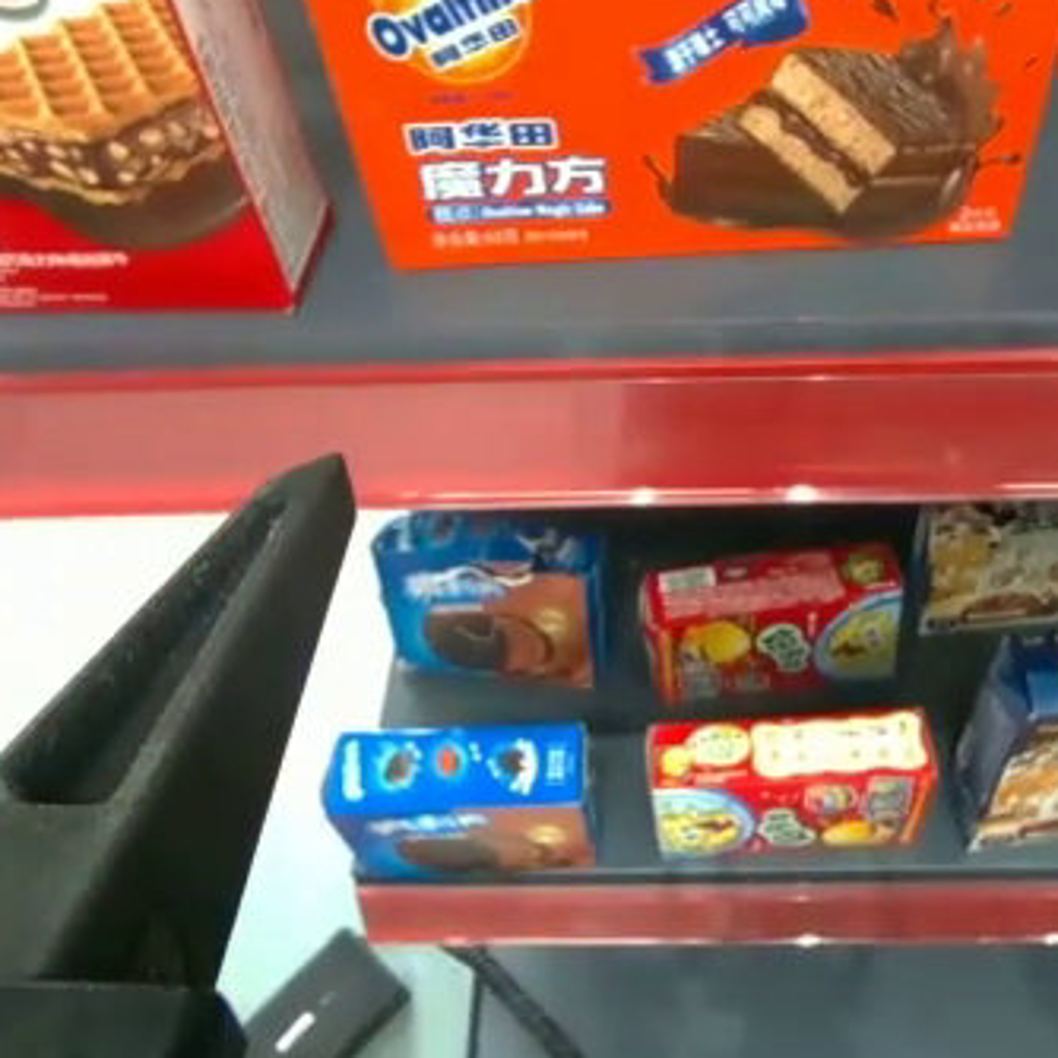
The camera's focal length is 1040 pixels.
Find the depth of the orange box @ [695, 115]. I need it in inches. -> Approximately 10.1 in
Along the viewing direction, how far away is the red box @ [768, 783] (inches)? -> Approximately 21.0 in
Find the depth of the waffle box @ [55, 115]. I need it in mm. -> Approximately 235 mm
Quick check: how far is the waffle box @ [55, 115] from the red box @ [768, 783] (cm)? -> Approximately 41.5 cm
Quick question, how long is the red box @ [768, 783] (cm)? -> Approximately 14.5 cm
